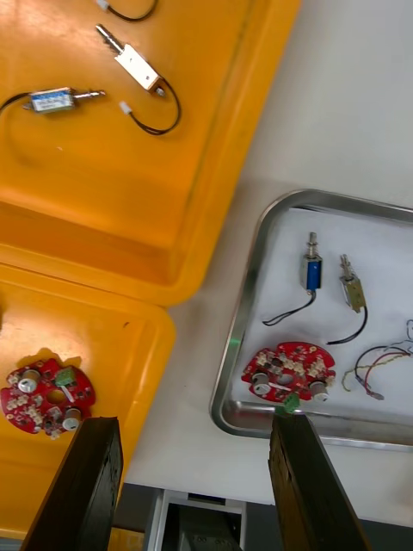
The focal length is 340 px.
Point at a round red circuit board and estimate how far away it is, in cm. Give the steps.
Position in the image: (279, 374)
Edges: (242, 374), (331, 369)
Size in the image = √((331 − 242)² + (374 − 369)²) = 89 px
Physical size ≈ 9.0 cm
Depth = focal length × physical size ÷ size in the image = 340 × 9.0 ÷ 89 = 34.4 cm
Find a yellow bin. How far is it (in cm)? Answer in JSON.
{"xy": [90, 222], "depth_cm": 28.8}
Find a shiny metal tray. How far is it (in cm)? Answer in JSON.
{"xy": [231, 416], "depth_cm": 35.3}
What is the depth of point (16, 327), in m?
0.321
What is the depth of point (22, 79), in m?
0.244
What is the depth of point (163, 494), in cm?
69.0
